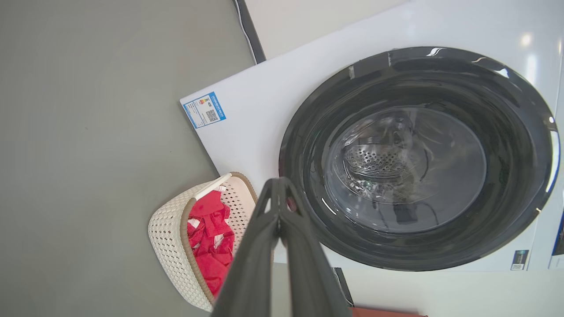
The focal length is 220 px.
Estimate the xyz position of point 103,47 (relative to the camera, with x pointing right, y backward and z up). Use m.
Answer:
(-0.379, -0.433, 0.255)

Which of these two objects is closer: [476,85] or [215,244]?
[476,85]

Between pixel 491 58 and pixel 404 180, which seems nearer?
pixel 491 58

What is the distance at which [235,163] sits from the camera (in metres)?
0.582

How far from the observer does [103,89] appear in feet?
1.411

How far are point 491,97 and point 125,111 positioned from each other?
69.5 centimetres

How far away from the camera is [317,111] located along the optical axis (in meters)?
0.440

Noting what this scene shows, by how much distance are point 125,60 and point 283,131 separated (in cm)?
39.1

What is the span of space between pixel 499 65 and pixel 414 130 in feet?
0.519

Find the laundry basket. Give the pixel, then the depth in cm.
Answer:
(165,246), 39.9 cm

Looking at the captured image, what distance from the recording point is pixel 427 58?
334 mm

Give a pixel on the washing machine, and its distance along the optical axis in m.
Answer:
(265, 101), 0.476 m

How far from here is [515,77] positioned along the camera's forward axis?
0.990 feet

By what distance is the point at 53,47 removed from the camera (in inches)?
14.07

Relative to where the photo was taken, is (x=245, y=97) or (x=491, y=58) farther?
(x=245, y=97)

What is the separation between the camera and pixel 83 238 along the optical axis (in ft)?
1.197

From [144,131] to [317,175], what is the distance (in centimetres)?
42.2

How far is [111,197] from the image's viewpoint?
1.367 ft

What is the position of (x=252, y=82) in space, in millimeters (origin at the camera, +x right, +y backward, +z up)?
(-64, -460, 183)
